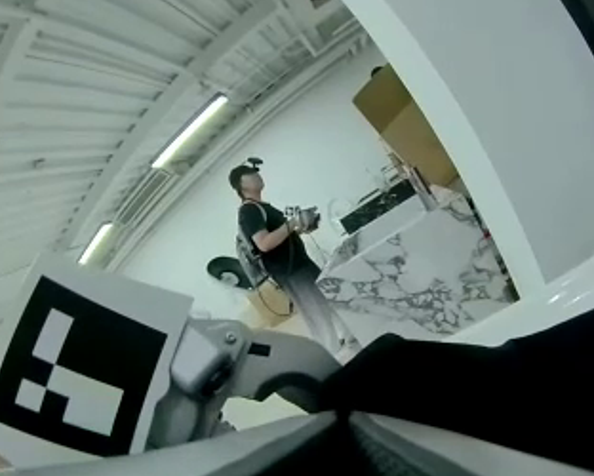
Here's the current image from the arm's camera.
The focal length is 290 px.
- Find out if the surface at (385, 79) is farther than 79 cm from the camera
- yes
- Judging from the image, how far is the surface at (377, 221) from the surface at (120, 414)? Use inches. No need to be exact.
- The real-world distance between the surface at (377, 221) and the surface at (120, 414) is approximately 44 in.
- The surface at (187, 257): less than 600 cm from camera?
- yes
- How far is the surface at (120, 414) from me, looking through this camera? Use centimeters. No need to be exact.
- The distance from the camera to the surface at (120, 414) is 8 cm.
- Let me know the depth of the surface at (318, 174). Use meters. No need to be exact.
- The camera sees the surface at (318, 174) at a depth of 3.69 m.
